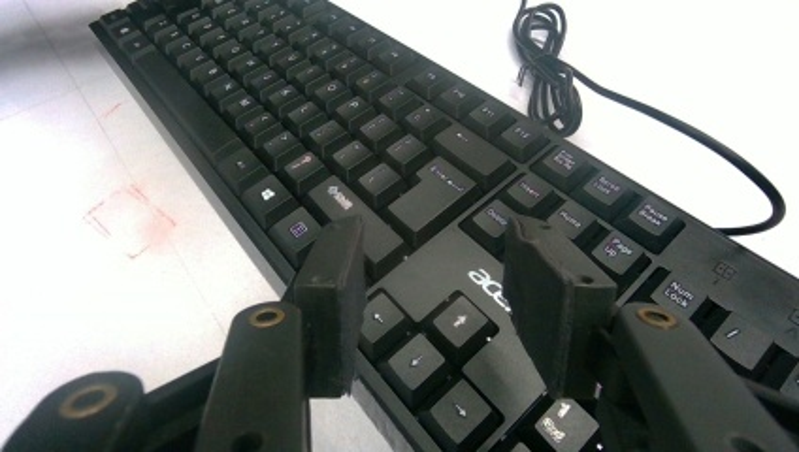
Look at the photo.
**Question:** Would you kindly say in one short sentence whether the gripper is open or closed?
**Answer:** The gripper is open.

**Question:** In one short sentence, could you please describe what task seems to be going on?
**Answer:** The gripper seems to be reaching towards a black computer keyboard, perhaps to press its keys or grasp it.

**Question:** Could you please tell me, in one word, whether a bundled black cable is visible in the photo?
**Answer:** Yes

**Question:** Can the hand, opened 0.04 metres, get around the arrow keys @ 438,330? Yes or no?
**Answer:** yes

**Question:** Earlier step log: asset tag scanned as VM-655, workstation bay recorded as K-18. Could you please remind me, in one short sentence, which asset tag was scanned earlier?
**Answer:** The asset tag scanned earlier was VM-655.

